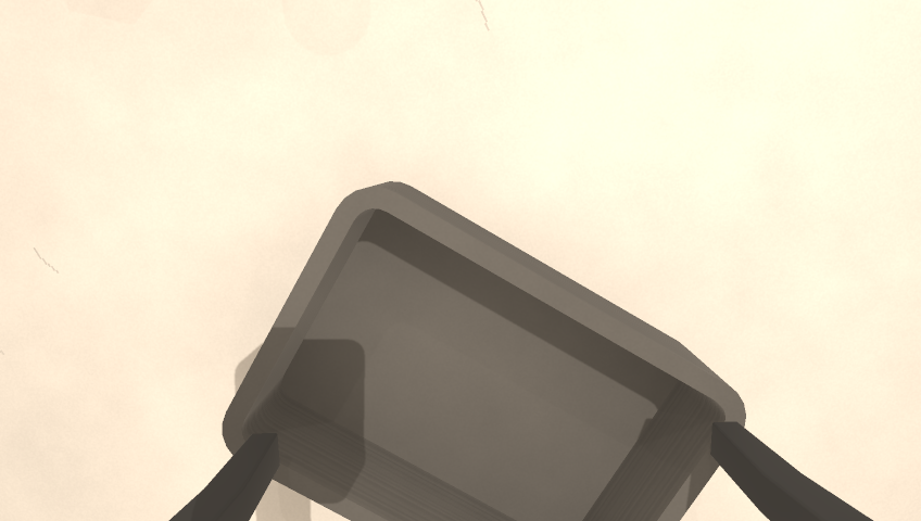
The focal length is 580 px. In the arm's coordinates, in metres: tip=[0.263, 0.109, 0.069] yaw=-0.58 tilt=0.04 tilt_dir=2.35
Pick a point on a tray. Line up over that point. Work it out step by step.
Tray: pixel (471, 382)
Going straight down, the gripper lands at: (491, 389)
Offset right in the image ≈ -0.005 m
Offset up in the image ≈ 0.003 m
Image right, in the arm's axes = (cos(yaw), sin(yaw)) = (cos(-0.58), sin(-0.58)) = (0.836, -0.548)
Image up, in the arm's axes = (-sin(yaw), cos(yaw)) = (0.548, 0.836)
Move = offset right × image right + offset up × image up = -0.005 × (0.836, -0.548) + 0.003 × (0.548, 0.836) = (-0.003, 0.005) m
Target = tip + move = (0.263, 0.109) + (-0.003, 0.005) = (0.260, 0.114) m
Distance to move = √((-0.003)² + 0.005²) = 0.006 m
Lined up before the move (within 0.02 m)? 0.006 < 0.02, so yes
